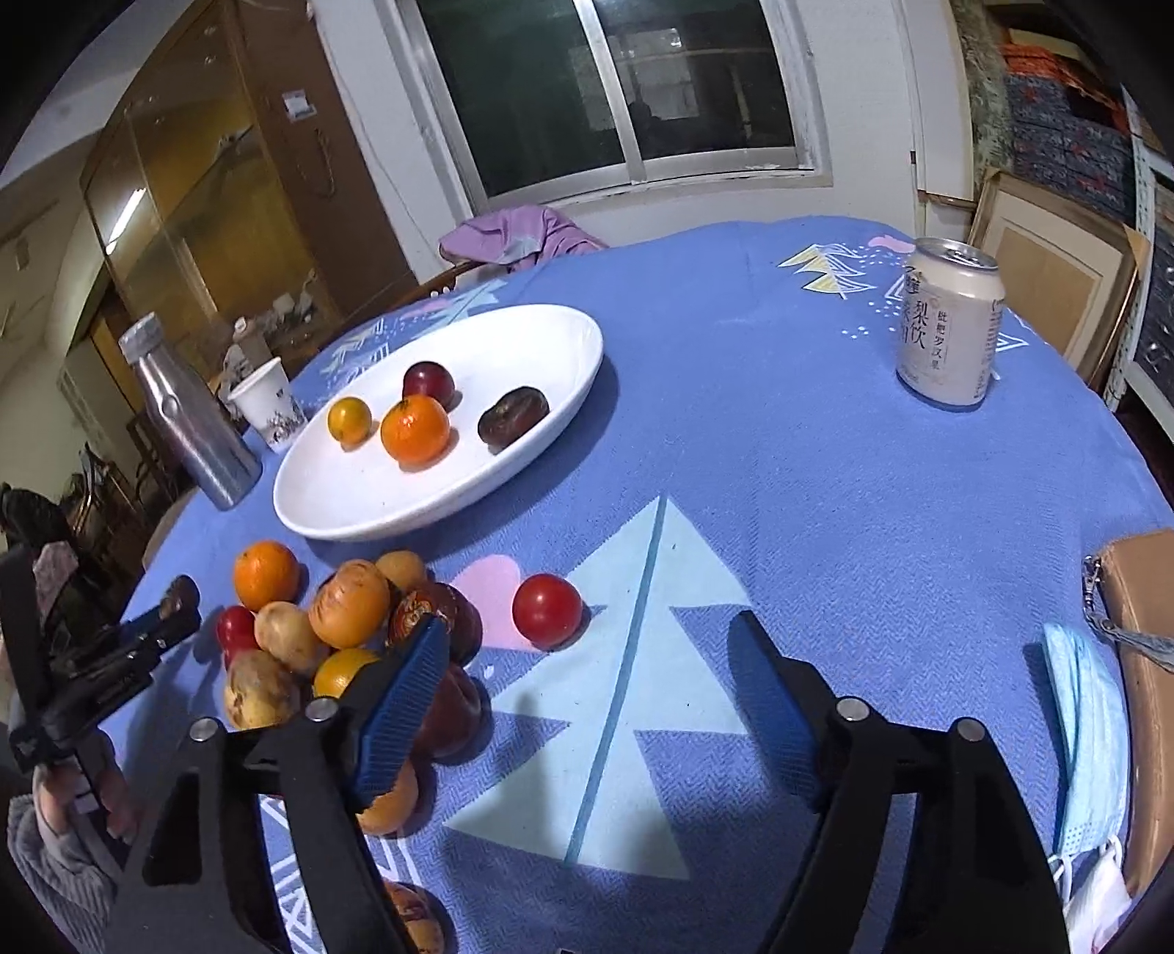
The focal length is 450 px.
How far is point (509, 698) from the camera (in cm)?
16.3
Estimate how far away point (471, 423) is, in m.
0.295
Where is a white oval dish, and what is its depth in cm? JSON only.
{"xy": [328, 492], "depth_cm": 29.0}
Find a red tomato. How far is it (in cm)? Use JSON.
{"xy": [548, 607], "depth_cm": 16.3}
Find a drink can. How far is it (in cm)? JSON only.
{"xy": [947, 319], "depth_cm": 16.8}
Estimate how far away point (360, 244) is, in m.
1.090
